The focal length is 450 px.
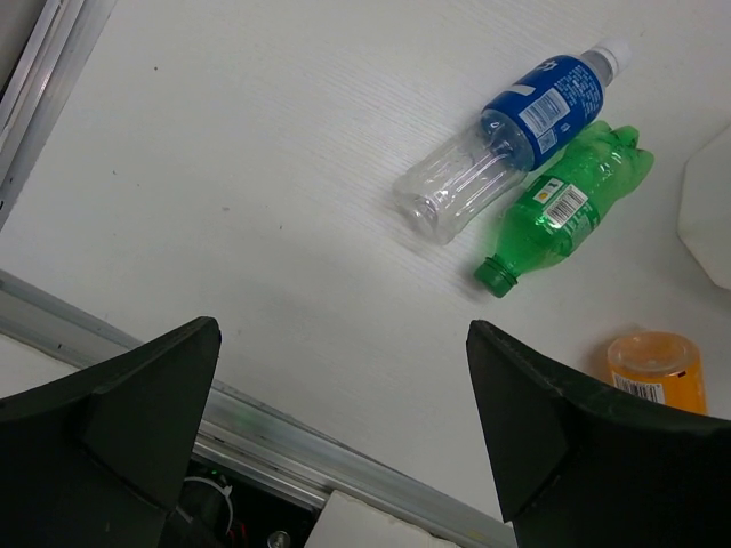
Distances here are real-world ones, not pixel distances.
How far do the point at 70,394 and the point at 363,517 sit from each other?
0.371 m

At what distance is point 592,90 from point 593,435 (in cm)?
32.9

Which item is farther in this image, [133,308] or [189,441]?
[133,308]

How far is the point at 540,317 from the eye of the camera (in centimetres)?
39.4

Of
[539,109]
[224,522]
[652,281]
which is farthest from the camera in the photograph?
[652,281]

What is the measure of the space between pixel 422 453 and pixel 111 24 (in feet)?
1.466

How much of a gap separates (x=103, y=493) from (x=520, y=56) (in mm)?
416

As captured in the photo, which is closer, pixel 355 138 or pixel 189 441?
pixel 189 441

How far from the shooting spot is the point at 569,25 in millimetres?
377

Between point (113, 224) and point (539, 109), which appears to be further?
point (113, 224)

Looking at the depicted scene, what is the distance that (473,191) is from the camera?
0.342 meters

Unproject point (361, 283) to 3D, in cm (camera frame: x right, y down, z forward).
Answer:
(0.4, 0.5, 38.5)

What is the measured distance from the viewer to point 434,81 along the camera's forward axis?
0.375 meters

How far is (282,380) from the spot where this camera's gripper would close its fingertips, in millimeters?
256

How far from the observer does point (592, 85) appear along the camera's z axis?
323mm

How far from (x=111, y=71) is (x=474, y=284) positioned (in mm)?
351

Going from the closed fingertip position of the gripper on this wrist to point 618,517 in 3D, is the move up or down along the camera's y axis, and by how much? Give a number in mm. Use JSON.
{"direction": "down", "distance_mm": 19}

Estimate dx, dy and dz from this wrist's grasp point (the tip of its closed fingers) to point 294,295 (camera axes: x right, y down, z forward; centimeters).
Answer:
(-4.8, -0.2, 23.3)

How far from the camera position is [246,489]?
1.280ft

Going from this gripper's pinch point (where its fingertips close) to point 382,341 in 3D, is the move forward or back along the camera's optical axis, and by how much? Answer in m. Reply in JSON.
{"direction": "forward", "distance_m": 0.240}

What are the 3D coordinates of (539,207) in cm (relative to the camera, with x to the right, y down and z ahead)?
(13.7, -5.3, 33.4)

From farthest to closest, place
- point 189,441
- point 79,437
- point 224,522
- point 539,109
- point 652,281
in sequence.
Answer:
point 652,281 > point 224,522 > point 539,109 > point 189,441 > point 79,437

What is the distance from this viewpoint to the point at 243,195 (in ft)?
1.231

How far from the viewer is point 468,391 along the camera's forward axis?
0.396 m

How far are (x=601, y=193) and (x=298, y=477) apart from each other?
342mm

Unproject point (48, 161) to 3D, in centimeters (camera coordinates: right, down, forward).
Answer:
(-25.5, -9.7, 36.7)

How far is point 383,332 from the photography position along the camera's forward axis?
389 mm
